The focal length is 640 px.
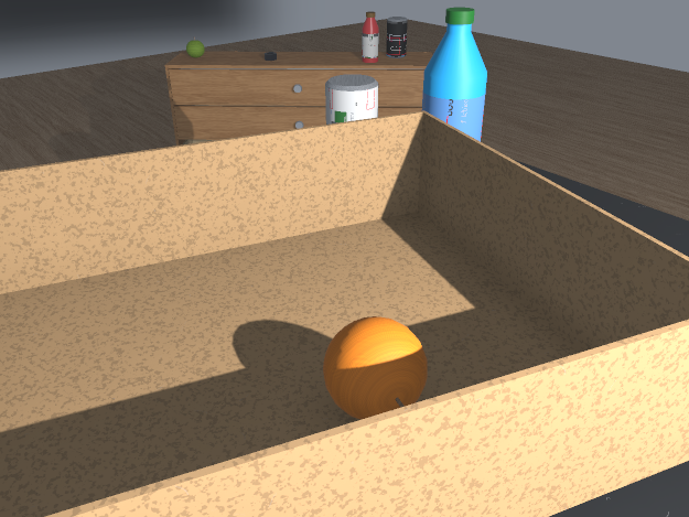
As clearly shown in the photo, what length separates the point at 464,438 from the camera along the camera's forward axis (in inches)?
12.45

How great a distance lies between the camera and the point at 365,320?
1.428ft

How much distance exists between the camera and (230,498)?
27.2 cm

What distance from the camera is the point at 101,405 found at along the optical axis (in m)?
0.465

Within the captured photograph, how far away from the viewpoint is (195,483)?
260mm

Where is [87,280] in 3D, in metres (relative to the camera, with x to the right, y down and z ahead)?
(-0.247, 0.021, 0.615)

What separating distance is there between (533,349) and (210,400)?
257 millimetres

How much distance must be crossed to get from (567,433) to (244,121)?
193.5 centimetres

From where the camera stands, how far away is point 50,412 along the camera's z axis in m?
0.458

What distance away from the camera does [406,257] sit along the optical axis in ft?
2.130

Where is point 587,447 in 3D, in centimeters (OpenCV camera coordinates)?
(13.7, 10.7, 36.5)

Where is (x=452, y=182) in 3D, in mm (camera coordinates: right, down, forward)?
(110, -78, 656)

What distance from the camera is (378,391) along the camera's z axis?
41.0 cm

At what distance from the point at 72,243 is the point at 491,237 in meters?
0.395

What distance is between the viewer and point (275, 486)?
0.279 meters

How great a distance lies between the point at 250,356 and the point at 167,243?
18.6cm

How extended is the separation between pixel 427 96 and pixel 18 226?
437 millimetres
